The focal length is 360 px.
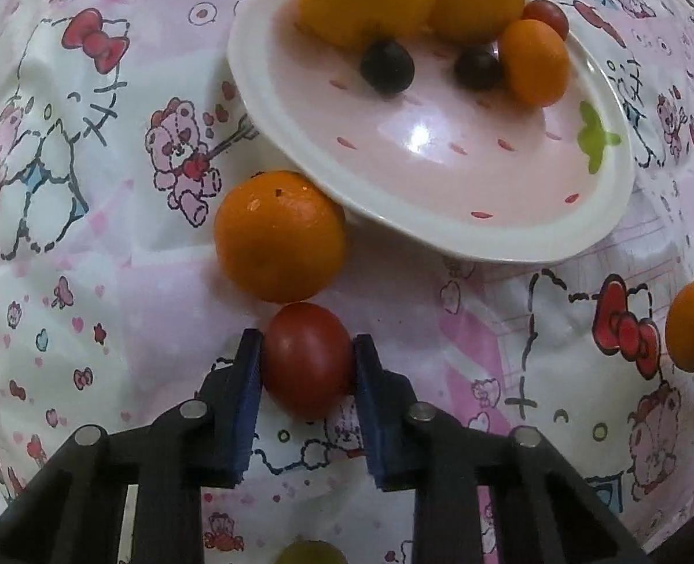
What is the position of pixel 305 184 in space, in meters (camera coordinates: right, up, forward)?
(-0.012, 0.028, 0.099)

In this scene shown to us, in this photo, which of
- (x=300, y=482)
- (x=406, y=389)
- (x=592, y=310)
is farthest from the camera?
(x=592, y=310)

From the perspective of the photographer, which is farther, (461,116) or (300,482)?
(461,116)

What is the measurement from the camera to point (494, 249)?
0.341 ft

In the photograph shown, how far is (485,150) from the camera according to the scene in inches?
5.64

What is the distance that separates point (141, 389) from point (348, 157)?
11.2cm

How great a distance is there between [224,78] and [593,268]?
18.5 centimetres

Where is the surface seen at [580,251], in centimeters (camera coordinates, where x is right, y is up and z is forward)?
(8.3, 0.9, 10.6)

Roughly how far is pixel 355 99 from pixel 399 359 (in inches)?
4.32

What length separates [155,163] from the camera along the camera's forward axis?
0.390 feet

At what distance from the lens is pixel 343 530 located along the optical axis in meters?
0.115

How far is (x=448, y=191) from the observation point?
131 millimetres

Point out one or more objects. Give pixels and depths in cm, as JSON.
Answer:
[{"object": "loose mandarin", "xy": [280, 236], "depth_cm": 9.8}, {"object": "red tomato", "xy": [308, 358], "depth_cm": 10.4}, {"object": "pink plate", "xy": [466, 223], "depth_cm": 11.6}, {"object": "smaller mandarin", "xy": [533, 61], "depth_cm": 12.2}, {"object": "small tomato", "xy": [546, 16], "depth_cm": 13.0}]

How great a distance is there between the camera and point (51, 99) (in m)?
0.104

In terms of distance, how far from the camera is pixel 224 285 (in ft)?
0.400

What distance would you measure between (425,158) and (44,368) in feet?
0.570

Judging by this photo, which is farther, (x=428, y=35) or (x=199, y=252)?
(x=428, y=35)

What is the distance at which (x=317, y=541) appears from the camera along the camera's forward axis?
4.35 inches
